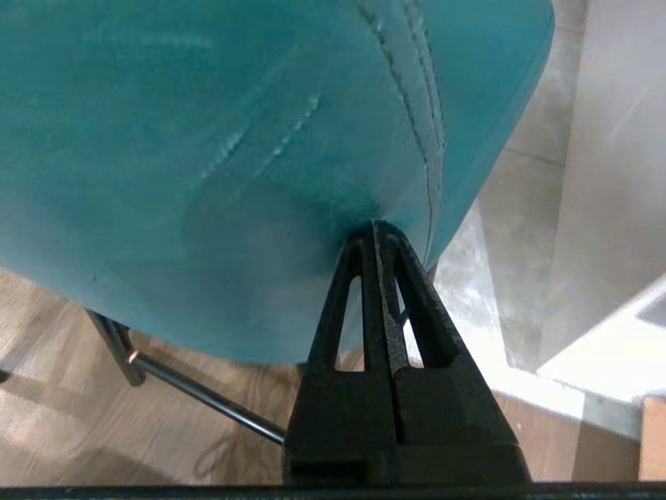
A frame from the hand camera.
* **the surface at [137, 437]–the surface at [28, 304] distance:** 14.1 inches
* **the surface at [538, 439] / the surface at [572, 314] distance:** 8.8 inches
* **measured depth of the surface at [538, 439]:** 29.1 inches
